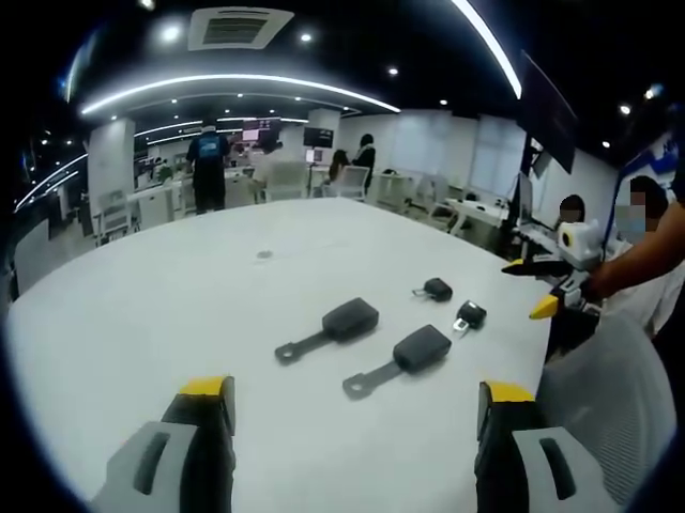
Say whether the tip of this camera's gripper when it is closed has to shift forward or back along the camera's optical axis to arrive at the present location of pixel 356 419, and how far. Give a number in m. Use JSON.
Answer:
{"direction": "forward", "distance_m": 0.088}

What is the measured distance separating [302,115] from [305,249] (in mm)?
6155

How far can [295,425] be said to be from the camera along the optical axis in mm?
187

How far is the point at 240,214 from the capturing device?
79.8cm

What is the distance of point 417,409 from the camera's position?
0.217 meters

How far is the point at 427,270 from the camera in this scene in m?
0.529

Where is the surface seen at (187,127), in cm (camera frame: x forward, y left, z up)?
(305.2, 350.0, 315.5)

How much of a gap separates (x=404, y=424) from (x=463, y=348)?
166 mm

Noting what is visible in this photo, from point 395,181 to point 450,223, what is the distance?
235.2 centimetres

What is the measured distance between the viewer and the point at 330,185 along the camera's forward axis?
307.2cm

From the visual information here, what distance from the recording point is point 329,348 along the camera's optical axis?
290 mm

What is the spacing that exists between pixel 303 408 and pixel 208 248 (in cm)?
49.2

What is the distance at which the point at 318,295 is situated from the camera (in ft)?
1.288

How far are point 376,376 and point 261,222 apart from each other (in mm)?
646

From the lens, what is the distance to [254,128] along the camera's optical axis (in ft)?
9.770

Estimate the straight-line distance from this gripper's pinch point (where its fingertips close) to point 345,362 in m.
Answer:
0.166

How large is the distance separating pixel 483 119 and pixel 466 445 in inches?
195.79

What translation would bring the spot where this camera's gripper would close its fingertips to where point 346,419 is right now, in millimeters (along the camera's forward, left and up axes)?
(87, 10, -91)

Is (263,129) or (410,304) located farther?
(263,129)

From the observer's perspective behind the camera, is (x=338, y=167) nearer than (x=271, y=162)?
No

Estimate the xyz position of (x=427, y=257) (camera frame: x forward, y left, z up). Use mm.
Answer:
(605, -208, 53)

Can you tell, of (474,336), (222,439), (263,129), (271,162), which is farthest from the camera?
(263,129)

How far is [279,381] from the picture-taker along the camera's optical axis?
234 millimetres

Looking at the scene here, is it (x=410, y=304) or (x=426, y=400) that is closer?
(x=426, y=400)

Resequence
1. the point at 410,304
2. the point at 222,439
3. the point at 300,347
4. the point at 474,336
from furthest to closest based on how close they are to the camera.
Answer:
the point at 410,304 → the point at 474,336 → the point at 300,347 → the point at 222,439

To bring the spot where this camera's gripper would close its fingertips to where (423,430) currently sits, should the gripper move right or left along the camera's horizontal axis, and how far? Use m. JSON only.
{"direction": "right", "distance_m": 0.072}

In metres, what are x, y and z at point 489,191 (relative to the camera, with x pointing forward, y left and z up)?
(3.423, -2.524, 1.556)
